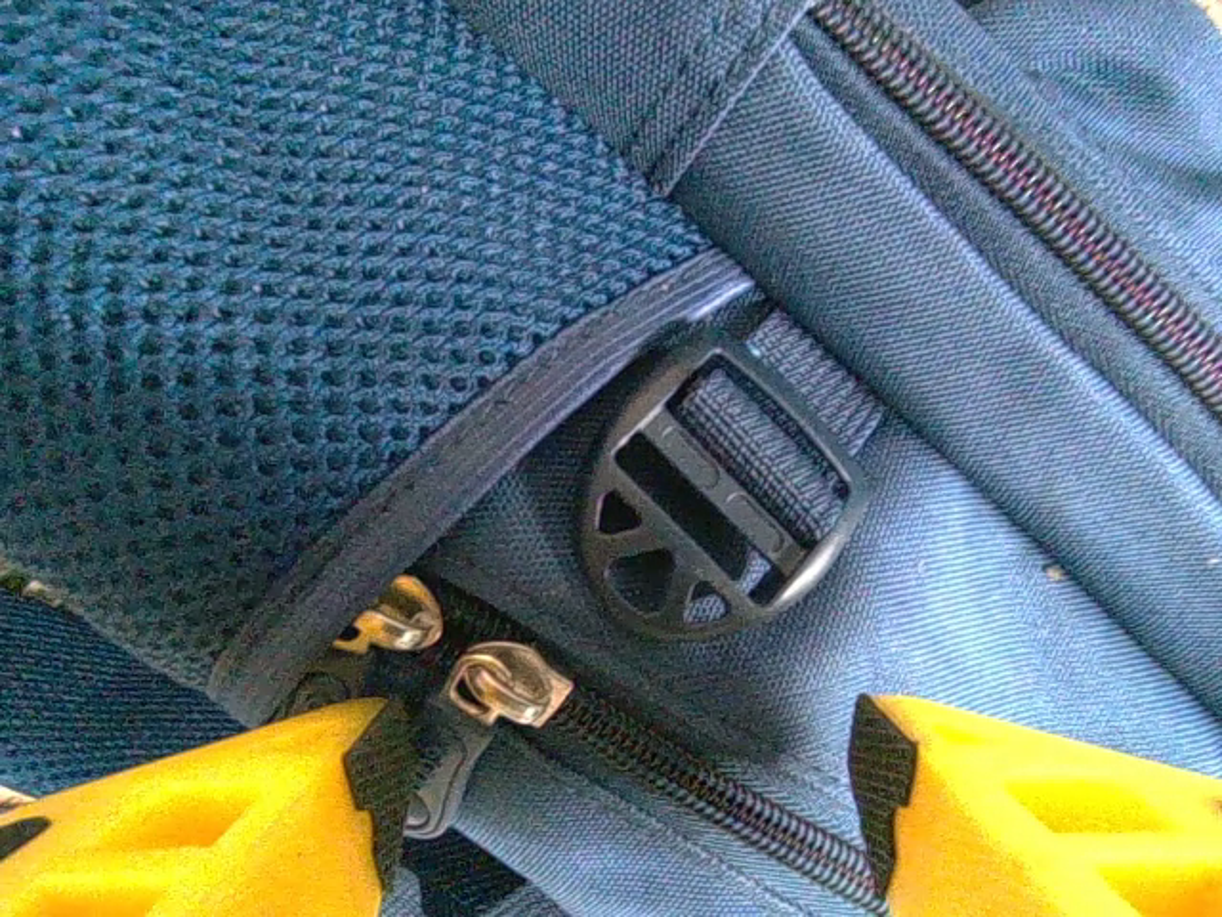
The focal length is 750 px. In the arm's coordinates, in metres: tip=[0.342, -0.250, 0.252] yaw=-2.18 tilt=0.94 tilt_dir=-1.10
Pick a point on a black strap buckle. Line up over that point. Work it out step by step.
Black strap buckle: pixel (716, 507)
Spot straight below the gripper: (625, 732)
Offset right in the picture ≈ 0.003 m
Offset up in the picture ≈ 0.027 m
Picture right, in the arm's axes = (cos(yaw), sin(yaw)) = (cos(-2.18), sin(-2.18)) = (-0.572, -0.820)
Picture up, in the arm's axes = (-sin(yaw), cos(yaw)) = (0.820, -0.572)
Move = offset right · picture right + offset up · picture up = 0.003 · (-0.572, -0.820) + 0.027 · (0.820, -0.572) = (0.020, -0.018) m
Goal = tip + move = (0.342, -0.250) + (0.020, -0.018) = (0.362, -0.268) m
Length of the move = √(0.020² + (-0.018)²) = 0.027 m
Lined up already (within 0.02 m)? 0.027 ≥ 0.02, so no
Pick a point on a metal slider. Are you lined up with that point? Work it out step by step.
Metal slider: pixel (501, 684)
Spot straight below the gripper: (625, 732)
Offset right in the picture ≈ -0.016 m
Offset up in the picture ≈ 0.006 m
Picture right, in the arm's axes = (cos(yaw), sin(yaw)) = (cos(-2.18), sin(-2.18)) = (-0.572, -0.820)
Picture up, in the arm's axes = (-sin(yaw), cos(yaw)) = (0.820, -0.572)
Move = offset right · picture right + offset up · picture up = -0.016 · (-0.572, -0.820) + 0.006 · (0.820, -0.572) = (0.014, 0.010) m
Goal = tip + move = (0.342, -0.250) + (0.014, 0.010) = (0.356, -0.240) m
Length of the move = √(0.014² + 0.010²) = 0.017 m
Lined up (within 0.02 m)? 0.017 < 0.02, so yes
